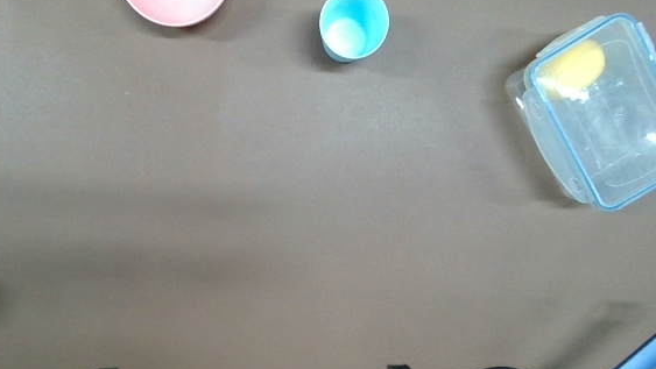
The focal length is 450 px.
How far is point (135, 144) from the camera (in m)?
0.590
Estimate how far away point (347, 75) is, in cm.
57.6
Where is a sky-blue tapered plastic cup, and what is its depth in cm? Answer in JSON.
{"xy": [354, 16], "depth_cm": 56.0}
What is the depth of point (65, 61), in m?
0.575
